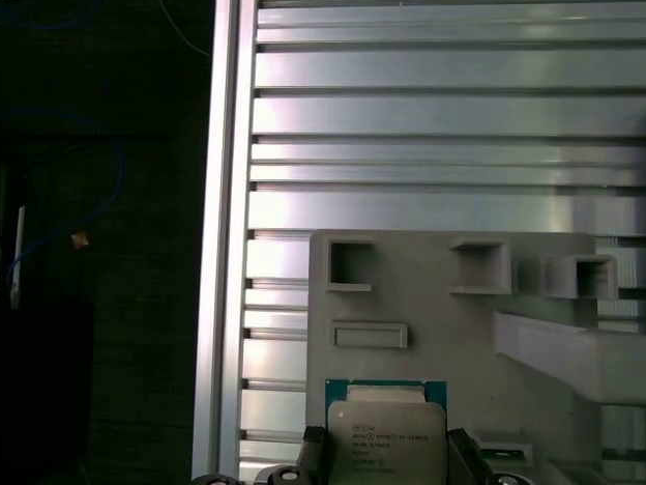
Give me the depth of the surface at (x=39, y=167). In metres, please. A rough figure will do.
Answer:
1.19
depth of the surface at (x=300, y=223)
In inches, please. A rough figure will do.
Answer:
13
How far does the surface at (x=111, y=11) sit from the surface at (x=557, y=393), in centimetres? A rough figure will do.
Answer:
147
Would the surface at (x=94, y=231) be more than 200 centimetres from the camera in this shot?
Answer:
No
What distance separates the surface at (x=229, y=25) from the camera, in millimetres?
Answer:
347
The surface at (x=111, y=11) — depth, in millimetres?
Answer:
1232
